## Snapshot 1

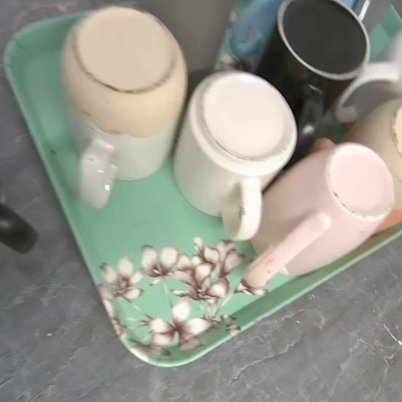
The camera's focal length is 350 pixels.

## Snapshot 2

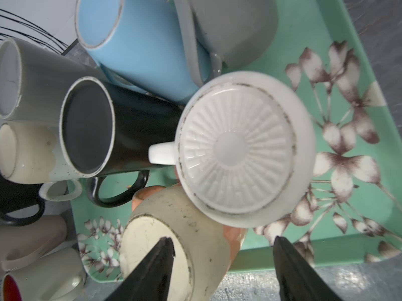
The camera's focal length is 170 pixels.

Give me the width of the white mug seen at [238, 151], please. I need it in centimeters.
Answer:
Something like 9 centimetres.
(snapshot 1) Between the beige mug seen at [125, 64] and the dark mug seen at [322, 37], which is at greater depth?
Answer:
The dark mug is further.
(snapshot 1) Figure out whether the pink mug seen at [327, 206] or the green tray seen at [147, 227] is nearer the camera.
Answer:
The pink mug, by the look of it.
